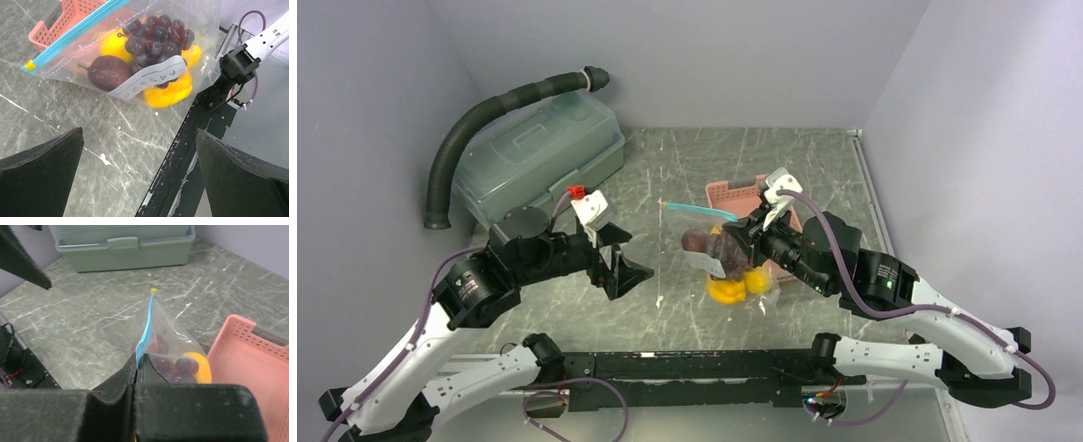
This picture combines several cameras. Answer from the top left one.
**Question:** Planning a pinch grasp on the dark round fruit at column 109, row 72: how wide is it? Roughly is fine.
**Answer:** I'd say 5cm.

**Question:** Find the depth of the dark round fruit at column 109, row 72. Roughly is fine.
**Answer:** Roughly 28cm.

